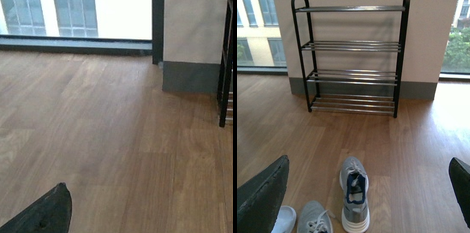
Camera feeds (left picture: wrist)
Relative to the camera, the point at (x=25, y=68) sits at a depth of 1.52 m.
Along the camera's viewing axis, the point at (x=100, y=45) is 1.60 m out.
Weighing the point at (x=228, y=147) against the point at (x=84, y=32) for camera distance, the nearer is the point at (x=228, y=147).
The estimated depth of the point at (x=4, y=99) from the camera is 1.28 m.
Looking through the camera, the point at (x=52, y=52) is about 1.65 m away.
